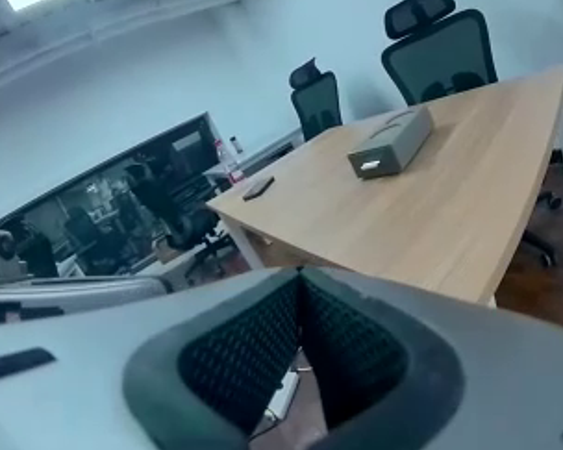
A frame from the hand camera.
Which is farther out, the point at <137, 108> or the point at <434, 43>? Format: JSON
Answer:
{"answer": "point at <137, 108>"}
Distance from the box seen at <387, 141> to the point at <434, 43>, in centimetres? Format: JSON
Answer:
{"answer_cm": 92.3}
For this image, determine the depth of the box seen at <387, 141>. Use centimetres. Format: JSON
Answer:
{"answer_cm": 52.3}
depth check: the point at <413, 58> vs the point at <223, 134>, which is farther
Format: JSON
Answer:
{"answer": "point at <223, 134>"}
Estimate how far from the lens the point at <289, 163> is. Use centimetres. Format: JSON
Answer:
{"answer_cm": 117.7}
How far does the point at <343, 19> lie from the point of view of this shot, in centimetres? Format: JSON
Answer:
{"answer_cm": 169.4}
